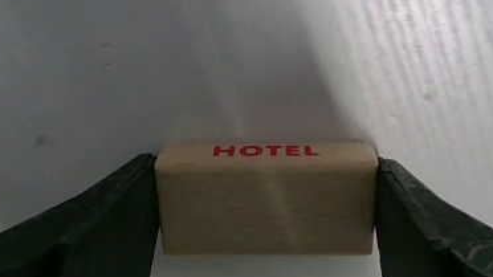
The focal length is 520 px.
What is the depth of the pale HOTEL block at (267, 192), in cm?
14.2
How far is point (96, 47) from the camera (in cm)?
13.9
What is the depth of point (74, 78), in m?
0.142
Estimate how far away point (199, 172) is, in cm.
13.6
